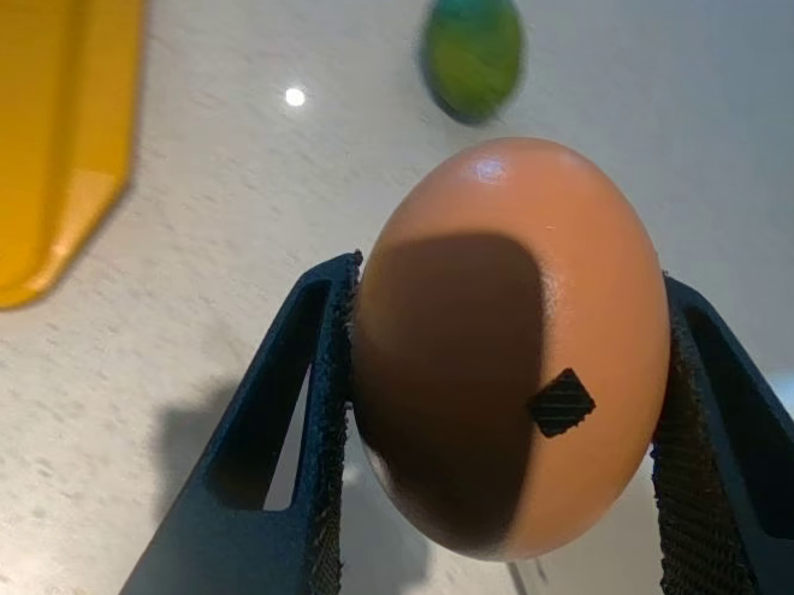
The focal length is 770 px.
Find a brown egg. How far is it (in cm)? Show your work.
Pixel: (509, 319)
Edge pixels: (353, 348), (668, 348)
Apparent span = 668 - 353 = 315 px
Actual span ~ 4.3 cm
Distance = focal length * actual span / apparent span = 770 * 4.3 / 315 = 10.5 cm
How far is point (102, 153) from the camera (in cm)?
37.1
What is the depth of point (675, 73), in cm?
58.8
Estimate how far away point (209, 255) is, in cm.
40.7
